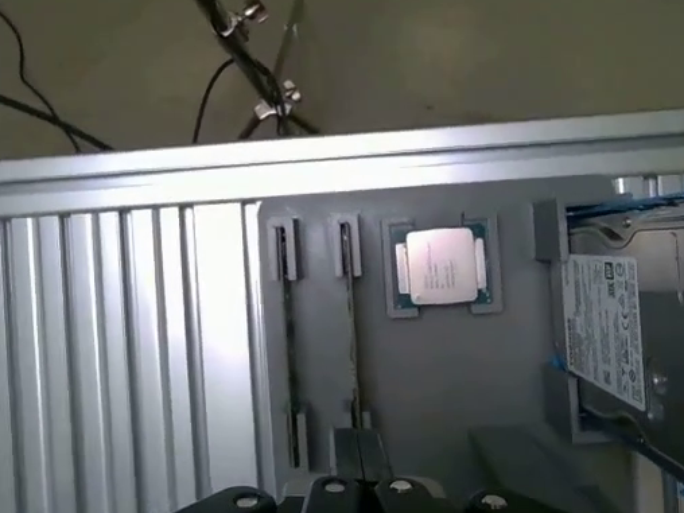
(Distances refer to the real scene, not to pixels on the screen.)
| spatial distance pixel (133,407) to pixel (16,148) | 1105 mm. |
| nearest pick (pixel (601,81), pixel (541,485)) | Pixel (541,485). |
| pixel (151,457) vs pixel (585,418) nearer | Pixel (585,418). |
| pixel (16,148) compared to pixel (133,407), nearer | Pixel (133,407). |
| estimated depth of pixel (350,205) | 316 mm. |
| Distance (pixel (601,81), pixel (541,485)) | 1144 mm. |
